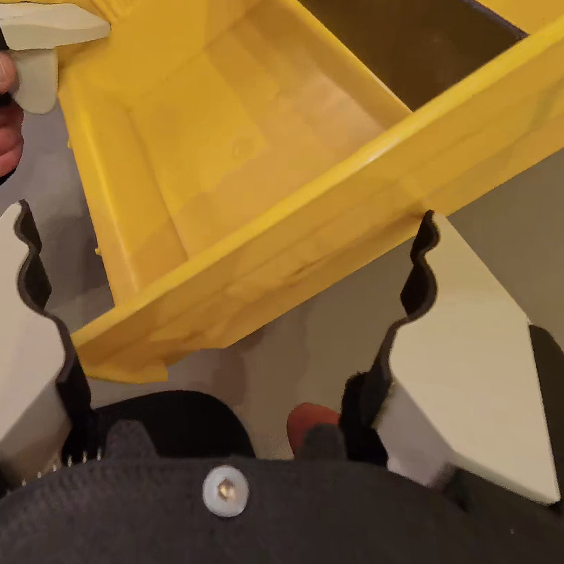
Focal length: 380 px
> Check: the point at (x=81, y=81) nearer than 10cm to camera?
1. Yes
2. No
2.
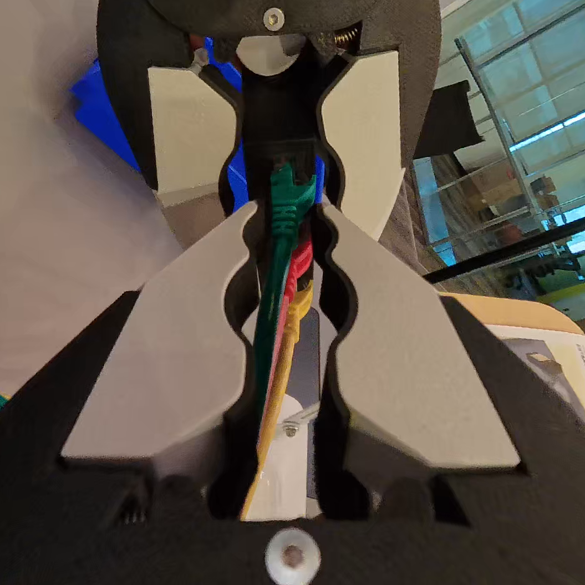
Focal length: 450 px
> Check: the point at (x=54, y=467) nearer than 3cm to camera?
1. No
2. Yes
1.
